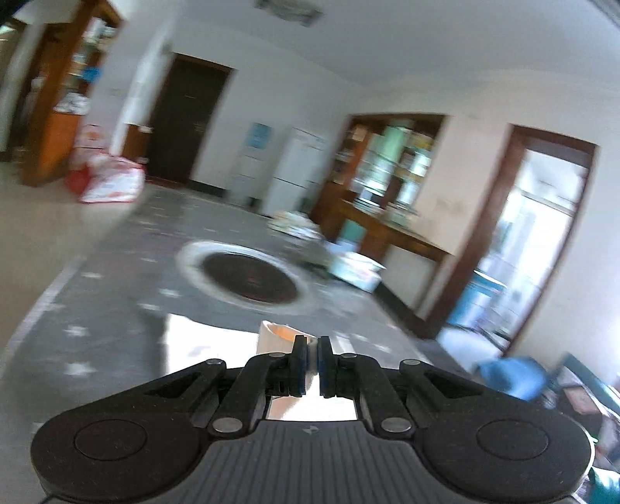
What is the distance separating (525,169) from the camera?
282.5 centimetres

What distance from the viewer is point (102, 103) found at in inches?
90.35

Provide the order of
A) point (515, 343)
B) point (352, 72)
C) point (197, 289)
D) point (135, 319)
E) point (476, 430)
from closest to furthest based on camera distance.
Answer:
point (476, 430) < point (135, 319) < point (197, 289) < point (515, 343) < point (352, 72)

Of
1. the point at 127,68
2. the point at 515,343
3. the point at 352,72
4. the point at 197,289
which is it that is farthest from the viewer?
the point at 352,72

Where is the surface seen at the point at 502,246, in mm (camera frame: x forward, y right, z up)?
(3213, 2519, 344)

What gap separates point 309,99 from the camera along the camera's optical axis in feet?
12.819

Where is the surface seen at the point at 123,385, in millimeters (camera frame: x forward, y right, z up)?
(236, -197, -117)

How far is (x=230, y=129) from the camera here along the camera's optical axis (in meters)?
3.821

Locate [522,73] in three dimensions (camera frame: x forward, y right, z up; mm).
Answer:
(1574, 1871, 1775)

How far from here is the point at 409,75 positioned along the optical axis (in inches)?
118.48

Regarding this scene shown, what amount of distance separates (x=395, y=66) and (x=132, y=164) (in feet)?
10.994

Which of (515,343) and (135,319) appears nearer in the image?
(135,319)

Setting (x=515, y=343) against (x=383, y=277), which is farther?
(x=383, y=277)

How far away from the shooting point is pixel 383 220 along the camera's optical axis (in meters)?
2.115

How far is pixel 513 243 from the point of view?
3234mm

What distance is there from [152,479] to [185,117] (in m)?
4.661

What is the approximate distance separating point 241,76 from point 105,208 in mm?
2795

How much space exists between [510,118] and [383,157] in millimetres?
2314

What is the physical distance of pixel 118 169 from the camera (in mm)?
2233

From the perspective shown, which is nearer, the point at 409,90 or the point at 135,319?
the point at 135,319

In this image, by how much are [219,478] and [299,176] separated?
4.274m

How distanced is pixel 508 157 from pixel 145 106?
4.400 meters

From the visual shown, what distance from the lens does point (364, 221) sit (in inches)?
82.73
